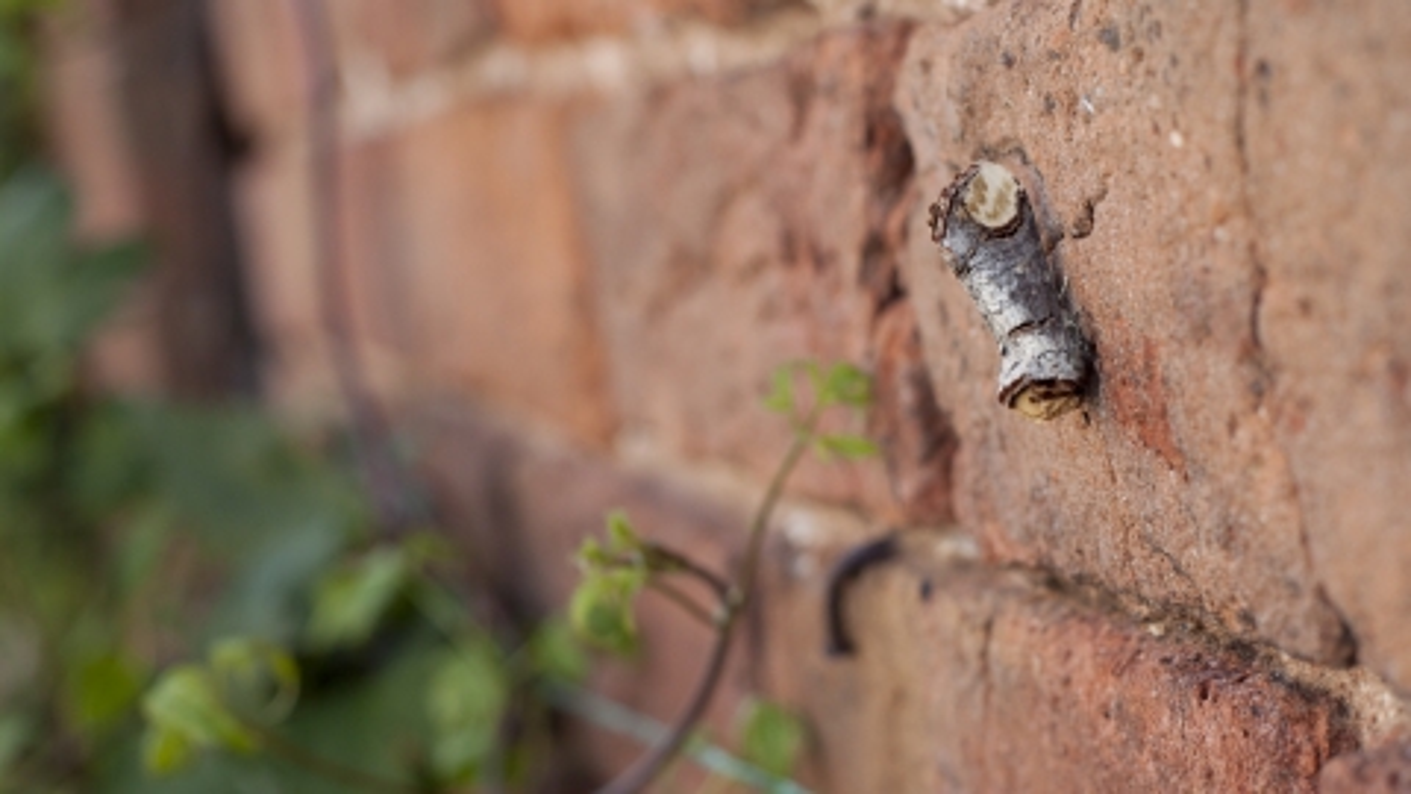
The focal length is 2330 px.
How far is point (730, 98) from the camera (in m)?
0.348
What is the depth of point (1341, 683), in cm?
24.5
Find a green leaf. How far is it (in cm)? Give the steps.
Location: (465, 710)
Opposite edges: (454, 780), (480, 642)
Span in the image = sqrt((480 - 454)^2 + (780 - 642)^2) = 140 px
Actual span ≈ 2.7 cm
Distance = focal length * actual span / span in the image = 2330 * 2.7 / 140 = 44.9 cm
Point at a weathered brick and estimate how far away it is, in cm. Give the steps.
Location: (745, 245)
Opposite edges: (692, 457), (821, 39)
Span in the image = sqrt((821 - 692)^2 + (457 - 39)^2) = 437 px
Actual span ≈ 6.7 cm
Distance = focal length * actual span / span in the image = 2330 * 6.7 / 437 = 35.7 cm
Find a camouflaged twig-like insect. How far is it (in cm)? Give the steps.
Location: (1012, 289)
Opposite edges: (965, 172), (1062, 413)
Span in the image = sqrt((1062 - 965)^2 + (413 - 172)^2) = 260 px
Actual span ≈ 2.9 cm
Distance = focal length * actual span / span in the image = 2330 * 2.9 / 260 = 26.0 cm
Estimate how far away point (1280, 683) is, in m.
0.250
